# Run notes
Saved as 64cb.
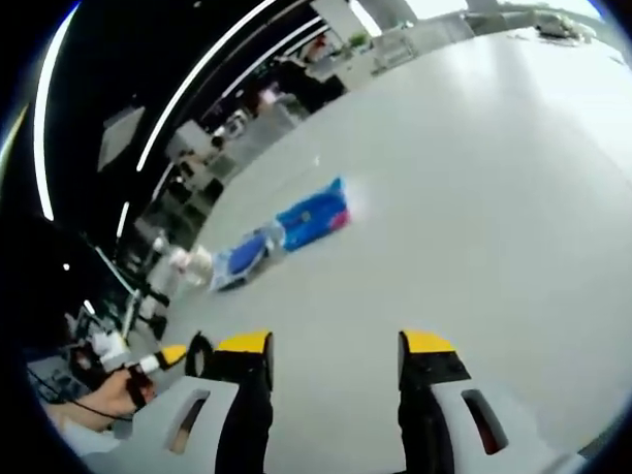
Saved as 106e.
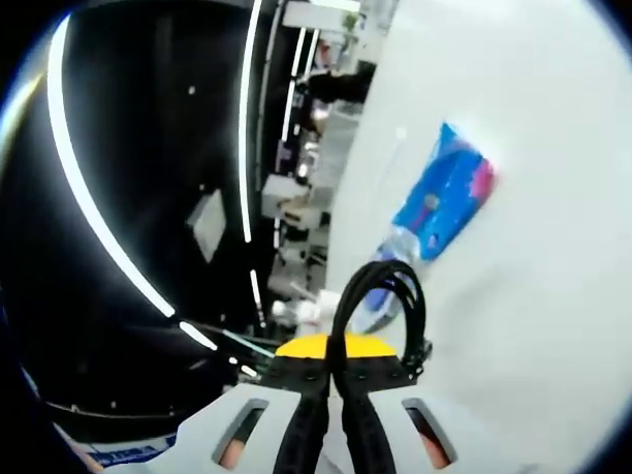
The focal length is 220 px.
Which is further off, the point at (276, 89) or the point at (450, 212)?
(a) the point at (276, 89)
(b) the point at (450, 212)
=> (a)
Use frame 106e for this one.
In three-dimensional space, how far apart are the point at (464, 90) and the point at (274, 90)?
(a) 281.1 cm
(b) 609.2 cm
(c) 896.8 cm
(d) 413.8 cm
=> (b)
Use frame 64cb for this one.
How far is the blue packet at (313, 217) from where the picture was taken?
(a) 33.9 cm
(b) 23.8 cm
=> (a)
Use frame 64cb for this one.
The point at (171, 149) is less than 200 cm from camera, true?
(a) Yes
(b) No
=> (b)
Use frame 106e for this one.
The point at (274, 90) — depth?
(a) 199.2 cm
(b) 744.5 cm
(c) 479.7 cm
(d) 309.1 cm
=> (c)
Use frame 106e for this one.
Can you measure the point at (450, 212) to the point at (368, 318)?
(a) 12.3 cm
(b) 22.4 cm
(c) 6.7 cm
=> (b)
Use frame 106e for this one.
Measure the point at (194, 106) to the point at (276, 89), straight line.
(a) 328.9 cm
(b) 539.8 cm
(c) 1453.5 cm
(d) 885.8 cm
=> (a)
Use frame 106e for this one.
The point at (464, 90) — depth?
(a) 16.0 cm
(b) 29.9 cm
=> (a)
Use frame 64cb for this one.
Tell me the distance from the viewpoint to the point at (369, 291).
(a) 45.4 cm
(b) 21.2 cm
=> (b)
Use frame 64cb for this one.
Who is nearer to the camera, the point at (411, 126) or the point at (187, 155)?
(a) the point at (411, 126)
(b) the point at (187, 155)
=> (a)
